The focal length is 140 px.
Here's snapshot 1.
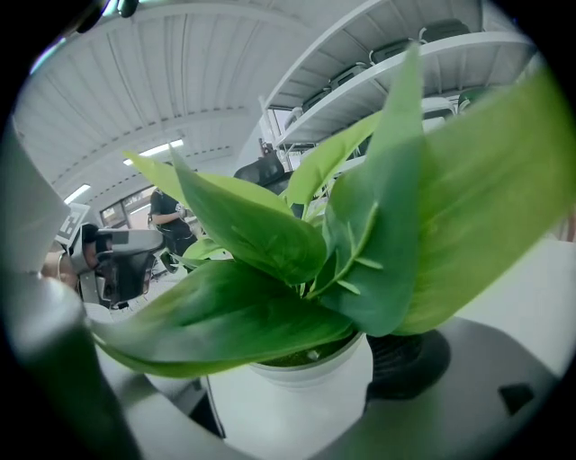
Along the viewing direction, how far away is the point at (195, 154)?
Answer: The distance between the lens and the point at (195, 154) is 324 centimetres.
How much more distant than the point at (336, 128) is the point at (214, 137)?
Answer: The offset in depth of the point at (214, 137) relative to the point at (336, 128) is 166 centimetres.
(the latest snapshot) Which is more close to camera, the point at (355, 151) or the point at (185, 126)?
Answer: Of the point at (185, 126) and the point at (355, 151), the one nearer the lens is the point at (355, 151).
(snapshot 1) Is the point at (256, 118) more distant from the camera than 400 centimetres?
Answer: No
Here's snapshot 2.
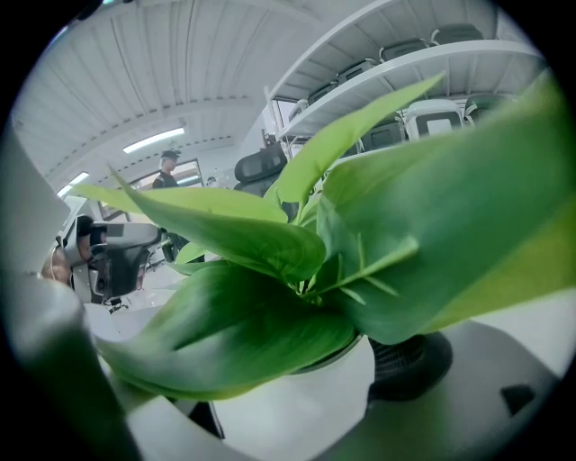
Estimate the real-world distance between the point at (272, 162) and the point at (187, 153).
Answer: distance from the point at (272, 162) to the point at (187, 153) is roughly 423 centimetres
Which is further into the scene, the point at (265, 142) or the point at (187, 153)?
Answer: Between the point at (265, 142) and the point at (187, 153), the more distant from the lens is the point at (187, 153).
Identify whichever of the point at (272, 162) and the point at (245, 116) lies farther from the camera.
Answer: Seen from the camera, of the point at (272, 162) and the point at (245, 116) the further one is the point at (245, 116).
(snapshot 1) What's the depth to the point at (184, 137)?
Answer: The depth of the point at (184, 137) is 219 centimetres.
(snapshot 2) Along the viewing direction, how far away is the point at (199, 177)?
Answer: From where the picture was taken, the point at (199, 177) is about 355 centimetres away.
